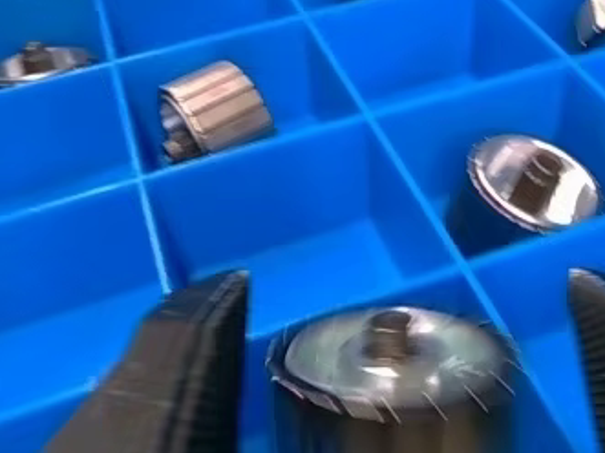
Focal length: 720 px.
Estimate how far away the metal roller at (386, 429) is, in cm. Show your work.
Real span ≈ 3.3 cm
Opposite edges: (275, 429), (514, 429)
Span in pixels = 514 - 275 = 239 px
Distance = focal length * real span / span in pixels = 720 * 3.3 / 239 = 9.9 cm
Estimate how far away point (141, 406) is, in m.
0.069
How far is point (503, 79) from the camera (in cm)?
17.8
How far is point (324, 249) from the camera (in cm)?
18.2
